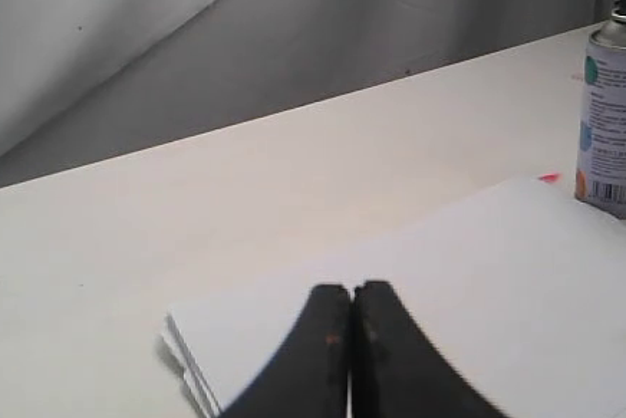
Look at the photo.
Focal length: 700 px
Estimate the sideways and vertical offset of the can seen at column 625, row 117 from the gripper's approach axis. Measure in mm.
Go 194 millimetres to the right and 66 millimetres down.
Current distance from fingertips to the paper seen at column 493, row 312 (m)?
I'd put it at 0.331 metres.
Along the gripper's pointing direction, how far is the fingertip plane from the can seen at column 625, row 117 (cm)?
Roughly 37.9 centimetres.
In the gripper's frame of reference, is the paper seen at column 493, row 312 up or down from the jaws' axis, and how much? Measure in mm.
Go 160 millimetres down.
